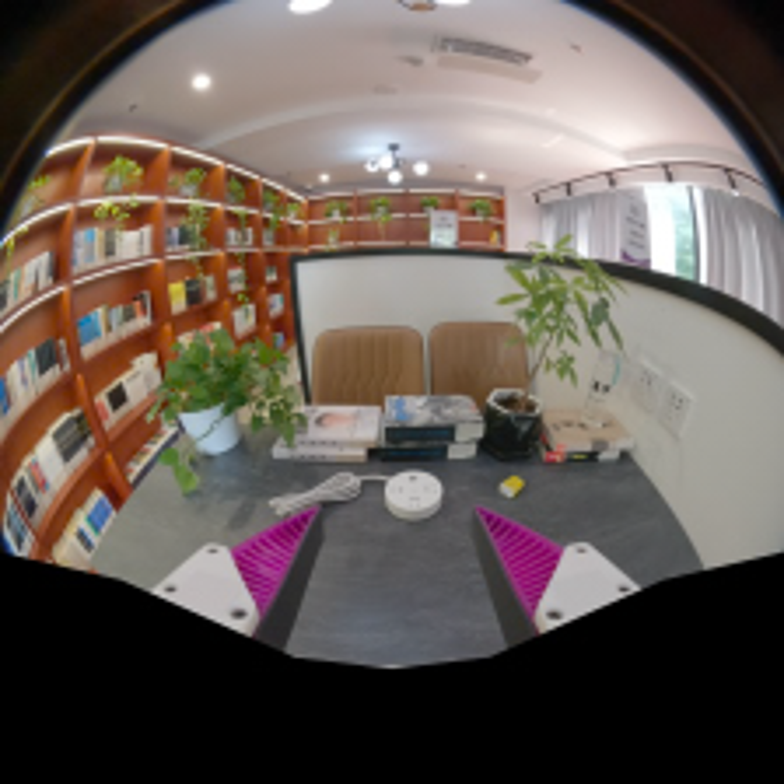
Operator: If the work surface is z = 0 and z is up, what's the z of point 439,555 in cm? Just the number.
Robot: 0.0
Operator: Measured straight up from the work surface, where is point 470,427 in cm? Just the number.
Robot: 7.7
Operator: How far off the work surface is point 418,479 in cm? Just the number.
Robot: 3.1
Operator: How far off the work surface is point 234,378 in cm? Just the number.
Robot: 18.8
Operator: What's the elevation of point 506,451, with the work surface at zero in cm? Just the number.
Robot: 2.7
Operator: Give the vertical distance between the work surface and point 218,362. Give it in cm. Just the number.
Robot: 22.8
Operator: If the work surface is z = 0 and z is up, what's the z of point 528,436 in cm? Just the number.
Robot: 6.3
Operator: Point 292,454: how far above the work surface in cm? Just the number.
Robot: 1.7
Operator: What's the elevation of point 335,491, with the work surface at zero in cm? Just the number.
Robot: 2.6
